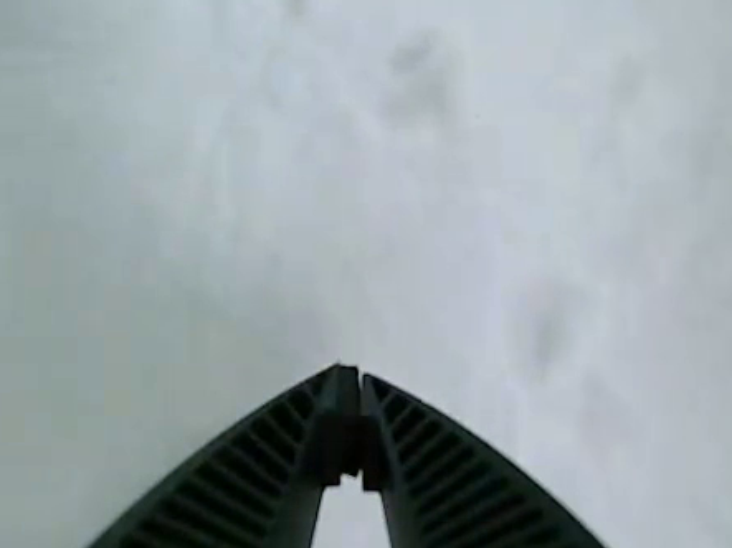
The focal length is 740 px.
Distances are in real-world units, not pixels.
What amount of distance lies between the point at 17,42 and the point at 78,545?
11.3cm

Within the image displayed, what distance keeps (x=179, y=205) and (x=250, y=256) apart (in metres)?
0.020

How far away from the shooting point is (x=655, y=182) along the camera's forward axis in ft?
0.503

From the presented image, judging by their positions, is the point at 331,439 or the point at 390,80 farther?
the point at 390,80

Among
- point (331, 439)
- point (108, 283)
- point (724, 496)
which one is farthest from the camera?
point (108, 283)

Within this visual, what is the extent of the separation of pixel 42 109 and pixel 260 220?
57mm

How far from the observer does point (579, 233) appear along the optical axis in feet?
0.505

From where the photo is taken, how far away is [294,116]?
16.4cm

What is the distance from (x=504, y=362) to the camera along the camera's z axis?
153mm

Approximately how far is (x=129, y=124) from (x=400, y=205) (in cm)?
6.3

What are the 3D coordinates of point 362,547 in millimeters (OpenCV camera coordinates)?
(-1, 56, 152)

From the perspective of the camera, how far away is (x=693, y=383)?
148mm

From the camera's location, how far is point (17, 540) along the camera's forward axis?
0.161m

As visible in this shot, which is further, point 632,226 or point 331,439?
point 632,226

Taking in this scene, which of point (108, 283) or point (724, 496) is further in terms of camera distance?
point (108, 283)

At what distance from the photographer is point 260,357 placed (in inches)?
6.26

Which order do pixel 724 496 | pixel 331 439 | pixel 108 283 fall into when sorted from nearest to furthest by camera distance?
pixel 331 439 < pixel 724 496 < pixel 108 283

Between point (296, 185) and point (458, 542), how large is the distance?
0.092m

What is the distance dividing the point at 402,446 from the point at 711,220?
0.279ft

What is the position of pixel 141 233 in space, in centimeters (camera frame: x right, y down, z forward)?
(-4.9, -0.9, 16.5)

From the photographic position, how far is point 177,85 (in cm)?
16.9

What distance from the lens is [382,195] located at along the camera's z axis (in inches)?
6.30

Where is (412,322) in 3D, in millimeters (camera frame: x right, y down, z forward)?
(10, 10, 156)
